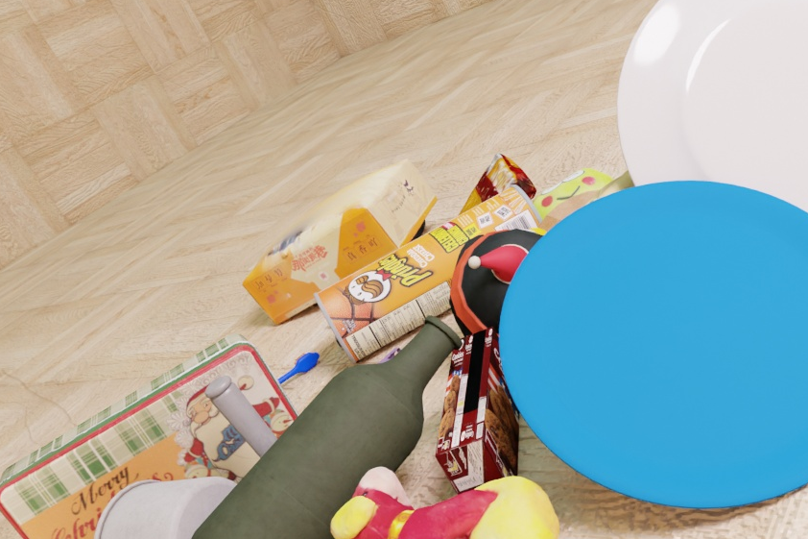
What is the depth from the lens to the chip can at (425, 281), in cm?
83.1
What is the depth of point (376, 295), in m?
0.964
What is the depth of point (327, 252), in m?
0.970
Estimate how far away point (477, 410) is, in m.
0.581
